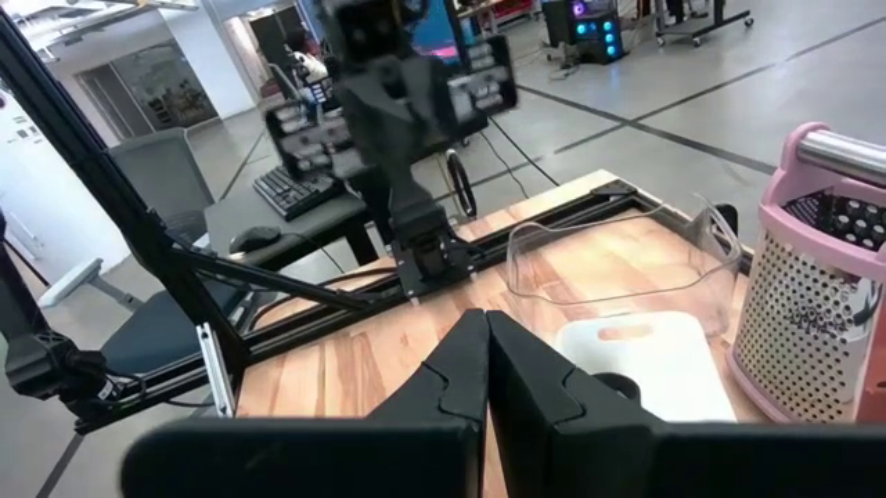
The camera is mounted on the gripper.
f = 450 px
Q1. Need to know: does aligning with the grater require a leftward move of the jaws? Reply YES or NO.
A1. NO

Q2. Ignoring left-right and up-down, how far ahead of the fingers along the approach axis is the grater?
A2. 21 cm

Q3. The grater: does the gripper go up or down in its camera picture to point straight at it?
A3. Down

